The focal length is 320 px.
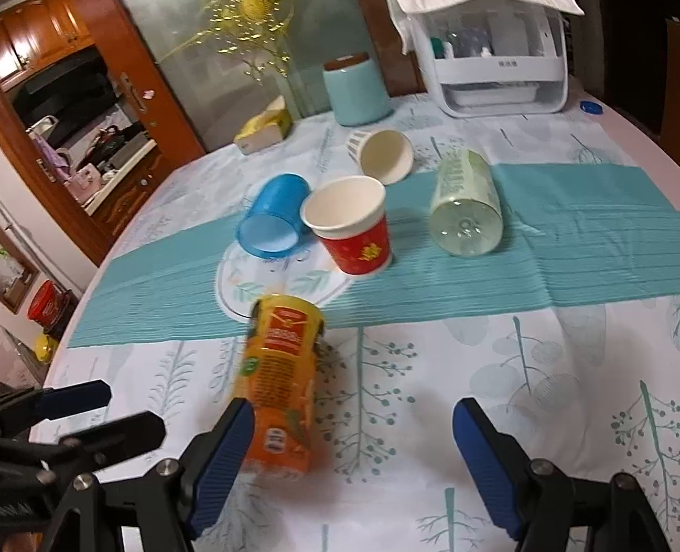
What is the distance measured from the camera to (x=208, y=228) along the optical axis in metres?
0.471

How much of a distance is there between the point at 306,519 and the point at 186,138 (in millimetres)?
910

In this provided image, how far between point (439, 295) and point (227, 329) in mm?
207

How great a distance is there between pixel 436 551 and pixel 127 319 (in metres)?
0.469

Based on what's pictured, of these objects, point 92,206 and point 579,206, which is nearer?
point 579,206

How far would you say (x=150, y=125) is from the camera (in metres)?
0.745

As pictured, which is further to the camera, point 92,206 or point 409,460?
point 92,206

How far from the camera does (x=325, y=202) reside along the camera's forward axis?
0.892 feet

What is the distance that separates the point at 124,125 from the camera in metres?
1.806

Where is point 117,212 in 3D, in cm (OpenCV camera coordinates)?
(-108.5, -34.5, 128.3)

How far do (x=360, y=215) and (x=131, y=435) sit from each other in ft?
0.704

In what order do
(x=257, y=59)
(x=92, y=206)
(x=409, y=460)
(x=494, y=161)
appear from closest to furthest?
(x=409, y=460), (x=494, y=161), (x=257, y=59), (x=92, y=206)

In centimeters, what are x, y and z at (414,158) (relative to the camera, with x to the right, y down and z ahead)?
(10.0, -16.5, 41.6)

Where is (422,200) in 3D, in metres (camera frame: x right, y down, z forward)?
(0.092, -0.087, 0.347)

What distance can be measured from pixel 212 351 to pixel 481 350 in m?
0.246

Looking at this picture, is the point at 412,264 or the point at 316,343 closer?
the point at 316,343

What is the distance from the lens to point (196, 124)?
75.0cm

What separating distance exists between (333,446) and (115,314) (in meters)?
0.426

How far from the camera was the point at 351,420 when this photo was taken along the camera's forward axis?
209 mm

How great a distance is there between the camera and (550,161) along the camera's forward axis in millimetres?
335

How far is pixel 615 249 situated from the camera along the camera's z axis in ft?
0.731

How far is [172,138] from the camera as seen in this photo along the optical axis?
0.771 metres

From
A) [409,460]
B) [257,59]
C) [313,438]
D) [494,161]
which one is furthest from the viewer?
[257,59]
